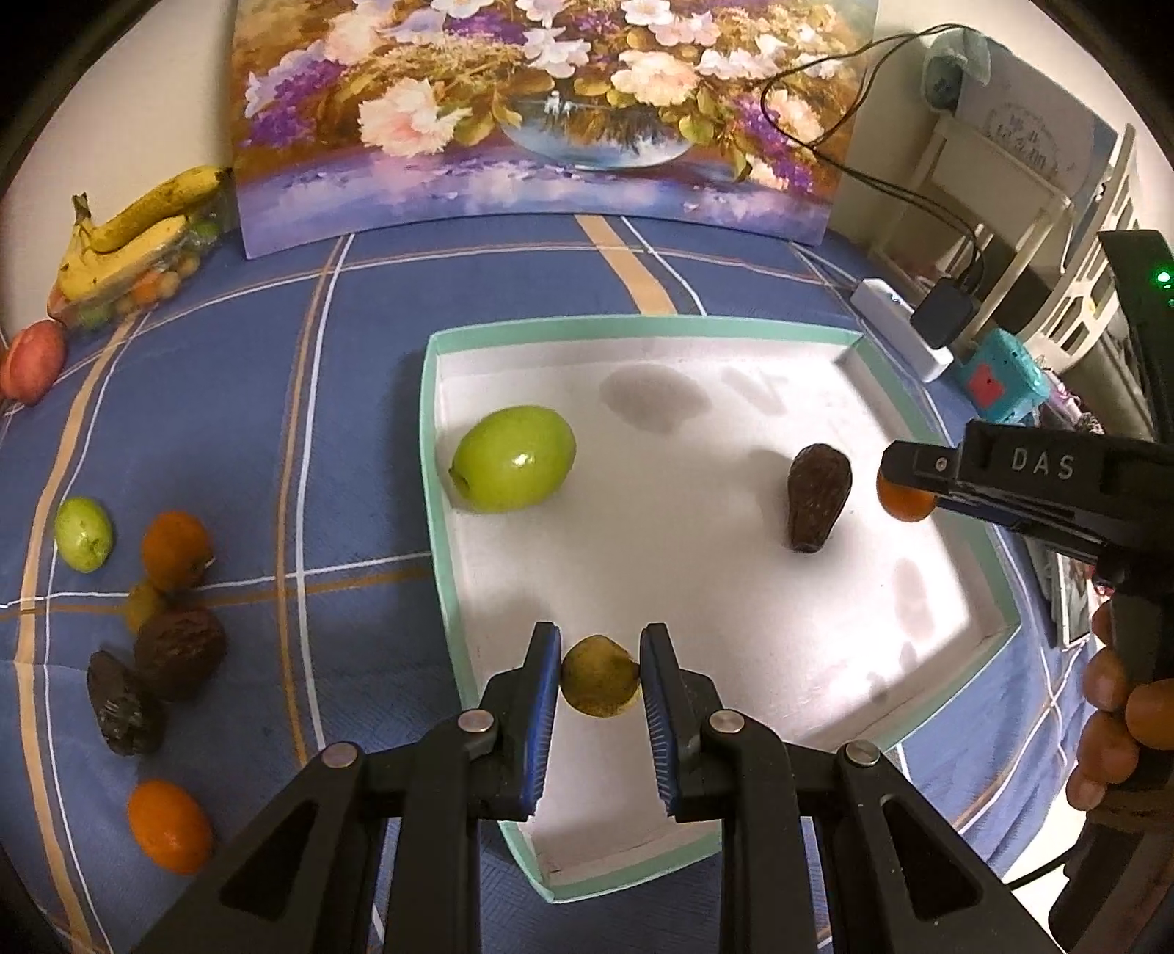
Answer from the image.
If the fingers spread to 0.09 m, is the green apple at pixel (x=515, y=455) too wide for them?

No.

Tell me the move, in the camera's own directions (left/right, up/down, forward/back), that brings the white tray at pixel (x=690, y=419) to where the green apple at pixel (x=515, y=455) is.

0.078 m to the left, 0.028 m down, 0.068 m back.

